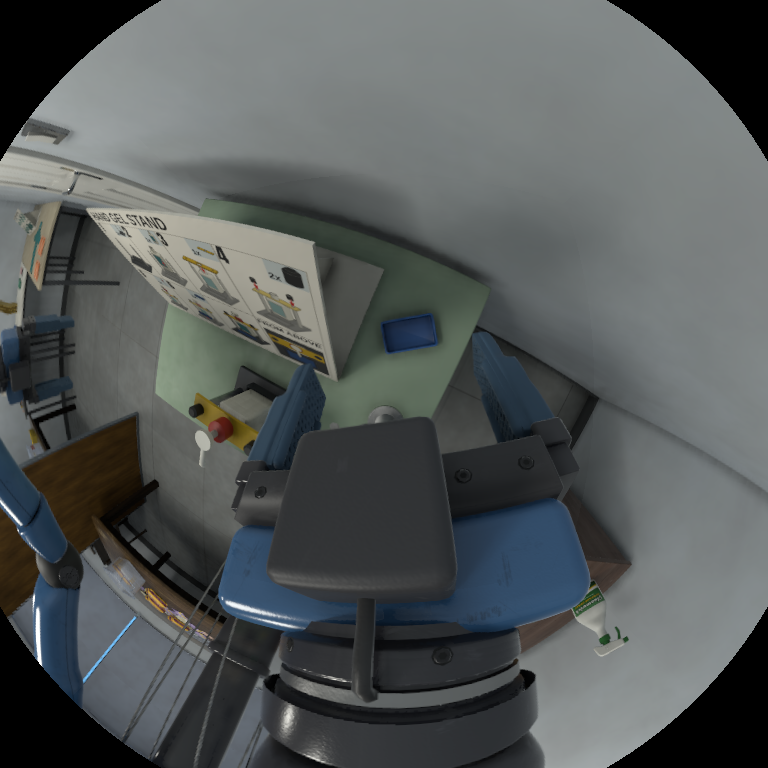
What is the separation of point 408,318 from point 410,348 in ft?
0.147

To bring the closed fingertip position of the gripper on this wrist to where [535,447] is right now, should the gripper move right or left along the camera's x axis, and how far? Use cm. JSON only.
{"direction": "right", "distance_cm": 3.7}

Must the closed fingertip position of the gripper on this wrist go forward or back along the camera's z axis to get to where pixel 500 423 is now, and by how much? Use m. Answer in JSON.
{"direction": "back", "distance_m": 0.045}

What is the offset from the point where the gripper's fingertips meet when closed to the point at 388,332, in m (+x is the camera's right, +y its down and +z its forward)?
(0.001, -0.069, 0.246)

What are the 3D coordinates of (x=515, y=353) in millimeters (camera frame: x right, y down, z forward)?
(621, -144, 1154)

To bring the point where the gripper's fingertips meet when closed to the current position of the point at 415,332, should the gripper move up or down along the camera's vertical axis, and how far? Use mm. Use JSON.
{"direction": "up", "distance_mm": 68}

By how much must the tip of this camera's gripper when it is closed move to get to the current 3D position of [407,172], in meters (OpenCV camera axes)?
(0.014, -0.170, 0.020)

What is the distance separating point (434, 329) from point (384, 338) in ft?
0.248

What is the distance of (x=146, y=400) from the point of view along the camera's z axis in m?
1.461

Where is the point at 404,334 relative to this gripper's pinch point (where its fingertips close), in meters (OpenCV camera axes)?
(0.025, -0.066, 0.244)

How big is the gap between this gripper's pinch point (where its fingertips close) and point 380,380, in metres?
0.268

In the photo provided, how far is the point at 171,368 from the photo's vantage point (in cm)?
46.7

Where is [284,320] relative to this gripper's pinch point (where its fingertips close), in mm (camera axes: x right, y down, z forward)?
(-113, -59, 111)

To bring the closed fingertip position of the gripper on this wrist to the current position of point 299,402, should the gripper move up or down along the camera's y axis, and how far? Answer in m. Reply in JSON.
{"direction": "down", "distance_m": 0.019}

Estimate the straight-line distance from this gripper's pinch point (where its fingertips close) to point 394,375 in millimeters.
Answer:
264

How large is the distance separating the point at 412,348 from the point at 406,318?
0.045 metres

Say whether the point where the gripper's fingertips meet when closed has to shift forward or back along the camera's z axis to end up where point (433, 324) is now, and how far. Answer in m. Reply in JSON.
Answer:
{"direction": "forward", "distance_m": 0.225}

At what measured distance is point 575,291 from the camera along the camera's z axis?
0.794ft

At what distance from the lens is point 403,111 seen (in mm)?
100

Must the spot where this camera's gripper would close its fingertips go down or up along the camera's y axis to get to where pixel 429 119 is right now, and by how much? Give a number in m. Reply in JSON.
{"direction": "up", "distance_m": 0.147}
